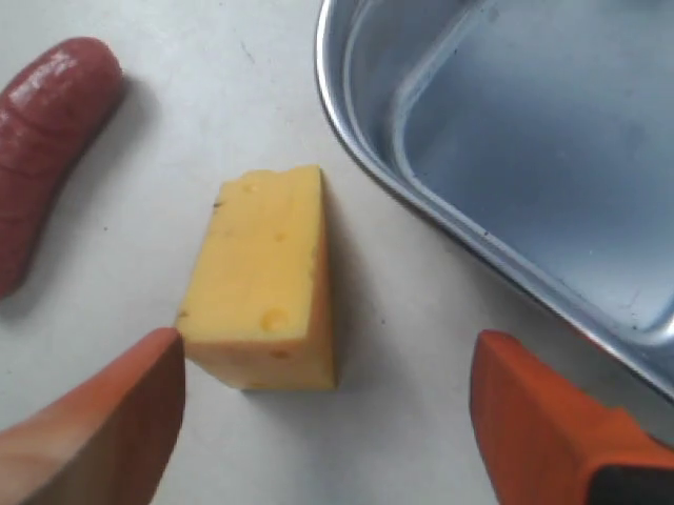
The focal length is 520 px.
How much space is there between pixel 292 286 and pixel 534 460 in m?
0.06

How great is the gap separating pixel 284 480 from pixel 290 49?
0.462 feet

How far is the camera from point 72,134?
0.17m

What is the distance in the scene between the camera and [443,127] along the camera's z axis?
0.550 feet

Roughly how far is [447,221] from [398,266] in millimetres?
61

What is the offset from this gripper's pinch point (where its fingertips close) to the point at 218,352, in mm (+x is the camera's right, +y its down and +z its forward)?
(-28, -6, 6)

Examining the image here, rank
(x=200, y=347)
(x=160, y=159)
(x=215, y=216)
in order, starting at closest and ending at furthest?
(x=200, y=347)
(x=215, y=216)
(x=160, y=159)

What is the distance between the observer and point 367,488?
0.16 meters

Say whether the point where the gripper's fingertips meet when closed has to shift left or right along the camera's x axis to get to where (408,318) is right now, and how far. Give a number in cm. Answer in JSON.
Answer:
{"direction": "right", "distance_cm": 2.3}

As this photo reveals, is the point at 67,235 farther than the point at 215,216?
Yes

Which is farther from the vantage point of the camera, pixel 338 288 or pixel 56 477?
pixel 338 288

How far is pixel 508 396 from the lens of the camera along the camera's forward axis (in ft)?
0.33

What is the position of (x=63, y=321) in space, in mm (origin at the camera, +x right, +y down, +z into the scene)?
(-93, 25, 178)

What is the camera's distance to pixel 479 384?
115 millimetres

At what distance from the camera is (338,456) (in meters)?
0.16

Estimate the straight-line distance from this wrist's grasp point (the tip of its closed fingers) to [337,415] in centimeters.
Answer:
4.7

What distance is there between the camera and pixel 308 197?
153mm

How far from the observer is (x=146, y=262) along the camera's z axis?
177 millimetres

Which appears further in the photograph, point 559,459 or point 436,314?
point 436,314

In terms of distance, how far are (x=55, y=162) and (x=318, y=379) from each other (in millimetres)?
112

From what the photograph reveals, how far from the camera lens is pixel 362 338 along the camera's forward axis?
16.4 centimetres

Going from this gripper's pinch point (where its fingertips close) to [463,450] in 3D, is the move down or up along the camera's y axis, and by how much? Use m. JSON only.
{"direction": "down", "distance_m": 0.028}

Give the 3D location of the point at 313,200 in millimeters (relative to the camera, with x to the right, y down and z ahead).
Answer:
(-7, -14, 152)

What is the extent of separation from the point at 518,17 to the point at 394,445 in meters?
0.14

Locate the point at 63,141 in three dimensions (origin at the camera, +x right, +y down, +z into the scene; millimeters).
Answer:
(-89, -35, 171)

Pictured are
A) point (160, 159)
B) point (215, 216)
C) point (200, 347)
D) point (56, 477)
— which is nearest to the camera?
point (56, 477)

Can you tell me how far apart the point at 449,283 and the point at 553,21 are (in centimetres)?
9.1
